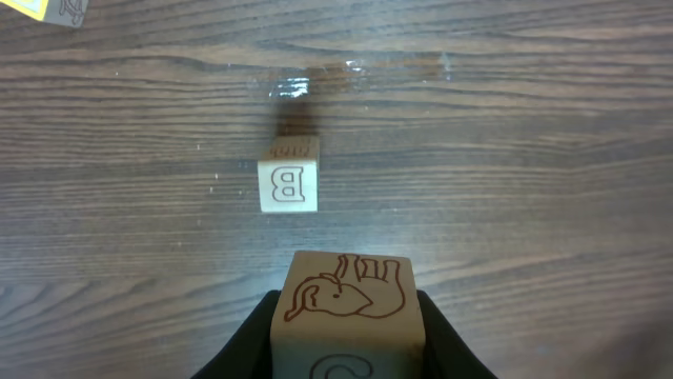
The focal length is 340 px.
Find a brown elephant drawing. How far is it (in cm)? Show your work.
Pixel: (355, 291)
Opposite edges: (296, 288), (400, 285)
Span in pixels = √((400 - 296)² + (288 - 285)²) = 104 px
Actual span ≈ 2.4 cm
Distance from the camera = focal length · actual span / span in pixels = 340 · 2.4 / 104 = 7.8 cm
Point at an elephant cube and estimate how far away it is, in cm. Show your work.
Pixel: (347, 324)
Opposite edges: (273, 315), (421, 315)
Span in pixels = 421 - 273 = 148 px
Actual span ≈ 3.3 cm
Distance from the camera = focal length · actual span / span in pixels = 340 · 3.3 / 148 = 7.6 cm
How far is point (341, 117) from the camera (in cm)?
22.7
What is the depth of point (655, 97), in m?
0.230
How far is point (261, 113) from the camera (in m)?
0.224
